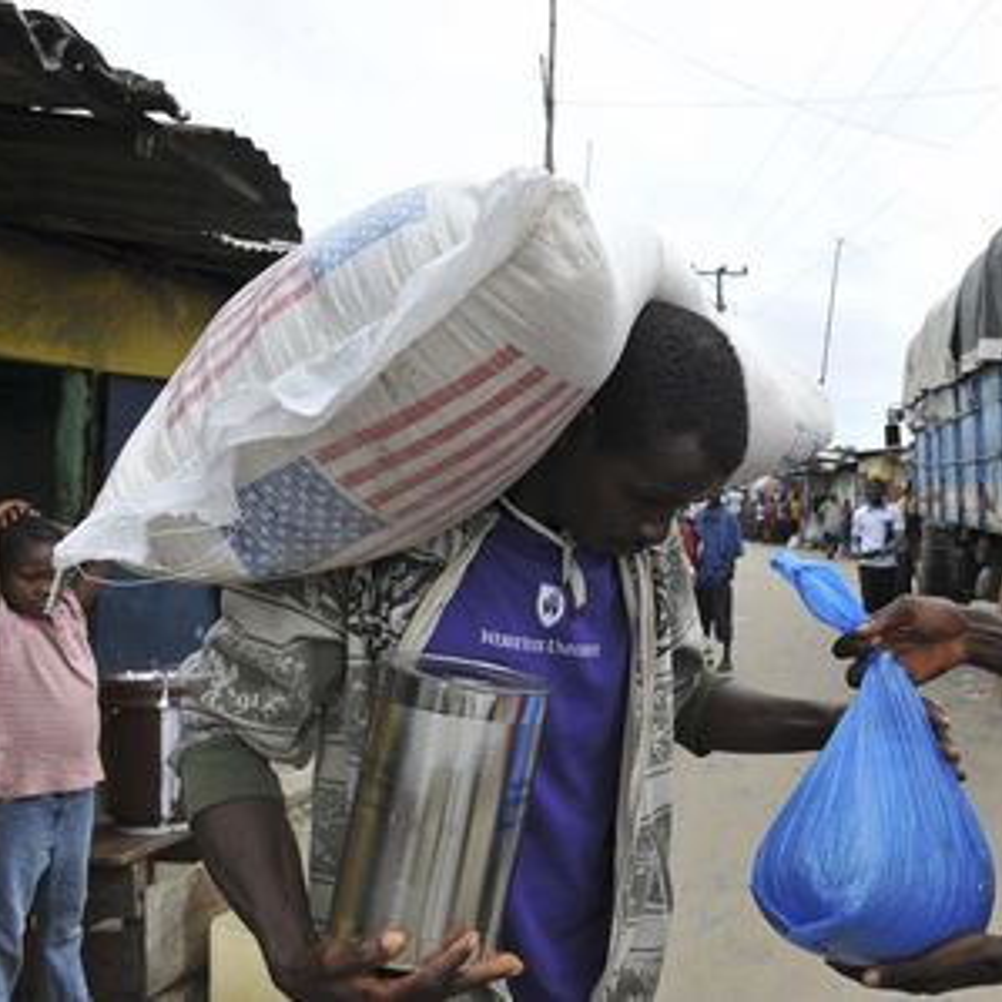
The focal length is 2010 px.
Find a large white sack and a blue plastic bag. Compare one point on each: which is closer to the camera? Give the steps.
Large white sack: pixel (400, 387), depth ≈ 169.5 cm
Blue plastic bag: pixel (872, 819), depth ≈ 205.6 cm
Compare the depths: 169.5 < 205.6
Answer: large white sack
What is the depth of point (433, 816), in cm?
164.7
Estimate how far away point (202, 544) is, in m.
1.713
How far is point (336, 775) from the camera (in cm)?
182.7
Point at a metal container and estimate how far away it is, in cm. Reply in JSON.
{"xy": [440, 802], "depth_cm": 165.1}
